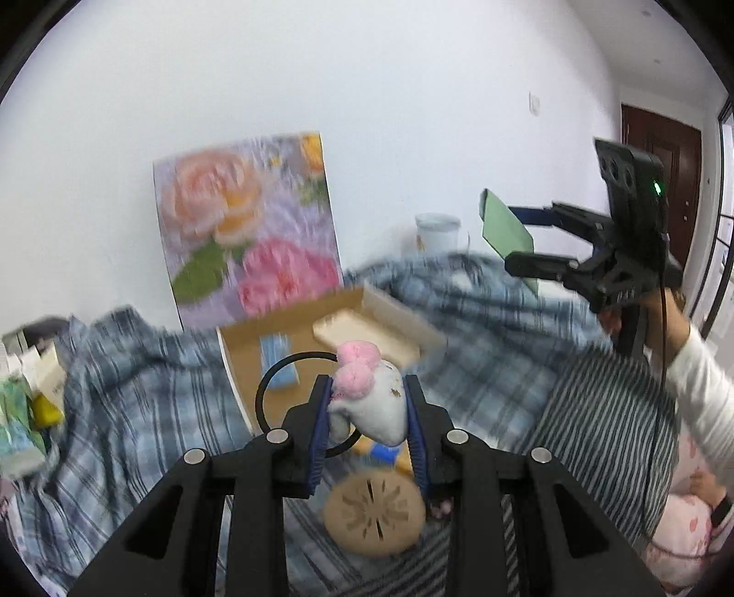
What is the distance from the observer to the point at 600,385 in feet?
0.816

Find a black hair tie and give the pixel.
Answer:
[275,381]

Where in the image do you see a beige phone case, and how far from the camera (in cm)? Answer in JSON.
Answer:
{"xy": [362, 332], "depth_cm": 40.4}

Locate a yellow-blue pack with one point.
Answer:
(385, 452)

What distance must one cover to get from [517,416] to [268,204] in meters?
0.467

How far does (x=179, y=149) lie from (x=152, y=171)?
0.194 feet

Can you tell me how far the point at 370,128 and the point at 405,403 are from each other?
60.5 cm

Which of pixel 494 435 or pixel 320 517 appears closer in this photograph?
pixel 320 517

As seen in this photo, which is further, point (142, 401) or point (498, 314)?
point (498, 314)

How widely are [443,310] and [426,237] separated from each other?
0.741 ft

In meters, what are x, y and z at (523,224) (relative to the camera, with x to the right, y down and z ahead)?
(0.156, -0.085, 0.243)

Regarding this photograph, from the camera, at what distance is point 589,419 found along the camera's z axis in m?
0.219

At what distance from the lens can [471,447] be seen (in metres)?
0.070

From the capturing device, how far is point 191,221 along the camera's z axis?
0.367m

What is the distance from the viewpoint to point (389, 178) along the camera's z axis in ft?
2.003

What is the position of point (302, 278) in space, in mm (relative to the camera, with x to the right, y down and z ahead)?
(-111, -54, 474)

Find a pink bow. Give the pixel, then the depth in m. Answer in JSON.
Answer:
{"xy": [355, 378], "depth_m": 0.099}

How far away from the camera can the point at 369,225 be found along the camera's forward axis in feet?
2.096

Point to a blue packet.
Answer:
(277, 358)

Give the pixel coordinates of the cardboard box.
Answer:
[309, 369]

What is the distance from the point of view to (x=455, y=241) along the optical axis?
0.604 metres

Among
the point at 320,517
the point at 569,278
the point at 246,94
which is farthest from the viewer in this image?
the point at 246,94

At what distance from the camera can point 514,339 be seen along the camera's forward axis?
368 millimetres
